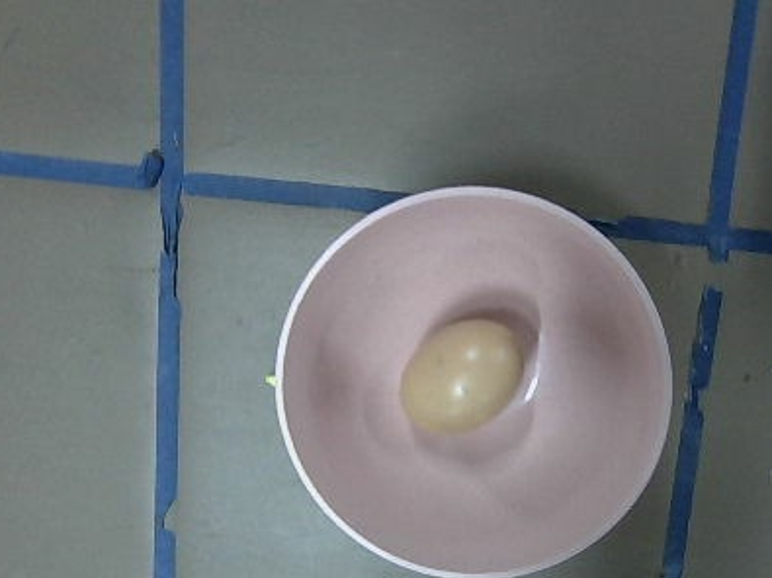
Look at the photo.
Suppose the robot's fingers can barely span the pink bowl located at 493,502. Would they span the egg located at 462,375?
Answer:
Yes
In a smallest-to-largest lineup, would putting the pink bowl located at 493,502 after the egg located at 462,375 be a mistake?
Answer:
No
